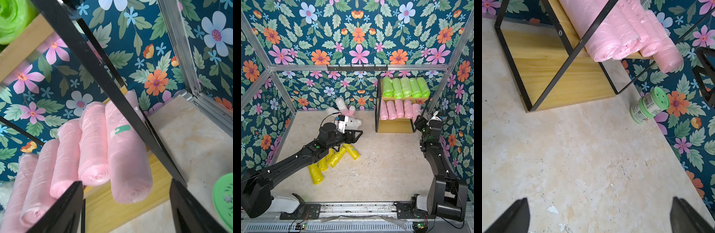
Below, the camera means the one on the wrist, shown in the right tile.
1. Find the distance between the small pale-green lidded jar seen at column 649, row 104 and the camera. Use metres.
0.544 metres
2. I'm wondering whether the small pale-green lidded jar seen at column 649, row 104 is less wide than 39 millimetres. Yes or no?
No
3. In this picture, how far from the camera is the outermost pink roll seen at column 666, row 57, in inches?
16.5 inches
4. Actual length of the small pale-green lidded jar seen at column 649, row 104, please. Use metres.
0.122 metres
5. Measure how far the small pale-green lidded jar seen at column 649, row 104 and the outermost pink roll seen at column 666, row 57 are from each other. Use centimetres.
16.0 centimetres
